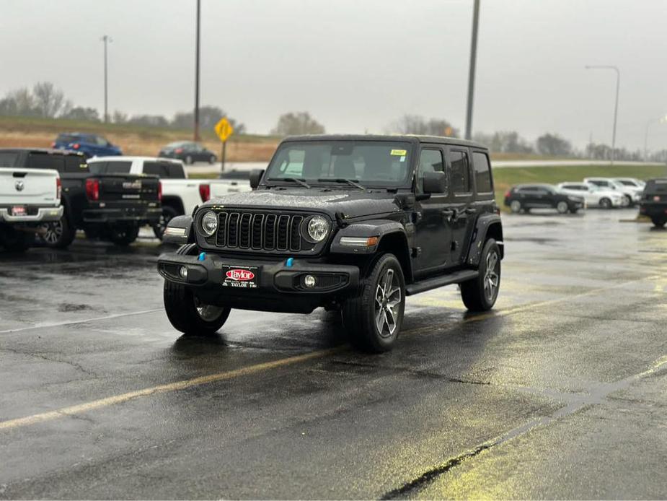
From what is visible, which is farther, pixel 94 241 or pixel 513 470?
pixel 94 241

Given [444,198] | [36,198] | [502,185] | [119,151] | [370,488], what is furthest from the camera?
[502,185]

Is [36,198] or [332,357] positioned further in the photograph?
[36,198]

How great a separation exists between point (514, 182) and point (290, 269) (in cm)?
6257

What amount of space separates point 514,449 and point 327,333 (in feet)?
13.4

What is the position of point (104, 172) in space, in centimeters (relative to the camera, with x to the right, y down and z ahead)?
(-491, -166, 1966)

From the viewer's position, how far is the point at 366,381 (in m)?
7.15

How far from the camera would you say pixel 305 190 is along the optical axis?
9.04 meters

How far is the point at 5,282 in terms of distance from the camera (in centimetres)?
1305

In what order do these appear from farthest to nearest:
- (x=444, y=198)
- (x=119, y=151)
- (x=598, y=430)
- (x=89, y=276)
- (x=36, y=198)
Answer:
(x=119, y=151) → (x=36, y=198) → (x=89, y=276) → (x=444, y=198) → (x=598, y=430)

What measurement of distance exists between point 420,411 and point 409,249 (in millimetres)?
2834

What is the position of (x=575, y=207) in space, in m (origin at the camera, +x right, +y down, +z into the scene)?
(12.22, -2.17, 46.41)

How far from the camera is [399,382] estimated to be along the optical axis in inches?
281

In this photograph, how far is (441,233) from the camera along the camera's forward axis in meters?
9.89

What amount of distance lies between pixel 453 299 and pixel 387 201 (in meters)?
3.90

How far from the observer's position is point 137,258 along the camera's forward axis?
55.5ft

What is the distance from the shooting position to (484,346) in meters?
8.86

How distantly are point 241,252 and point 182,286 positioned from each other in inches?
29.6

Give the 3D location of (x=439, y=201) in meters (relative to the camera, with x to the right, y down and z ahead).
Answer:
(1.14, -0.53, 9.84)

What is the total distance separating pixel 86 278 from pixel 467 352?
286 inches

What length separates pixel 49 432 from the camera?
558cm

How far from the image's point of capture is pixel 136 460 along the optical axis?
5.07 m

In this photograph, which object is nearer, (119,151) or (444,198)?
(444,198)
